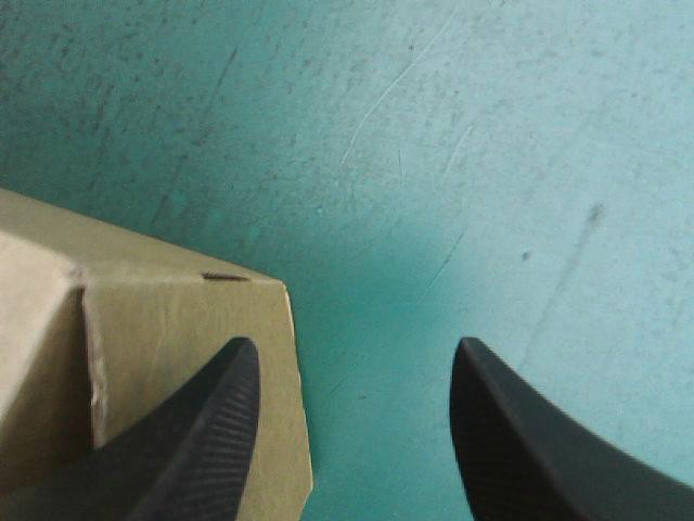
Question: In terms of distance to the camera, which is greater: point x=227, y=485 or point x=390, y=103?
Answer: point x=390, y=103

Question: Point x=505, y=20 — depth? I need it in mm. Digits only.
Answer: 255

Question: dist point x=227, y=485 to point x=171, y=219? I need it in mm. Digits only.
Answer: 198

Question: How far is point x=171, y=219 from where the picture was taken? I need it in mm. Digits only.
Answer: 275

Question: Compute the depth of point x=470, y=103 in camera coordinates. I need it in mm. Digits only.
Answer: 258

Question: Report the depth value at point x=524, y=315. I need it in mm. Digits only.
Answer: 258

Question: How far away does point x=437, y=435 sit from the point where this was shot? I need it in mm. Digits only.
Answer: 264

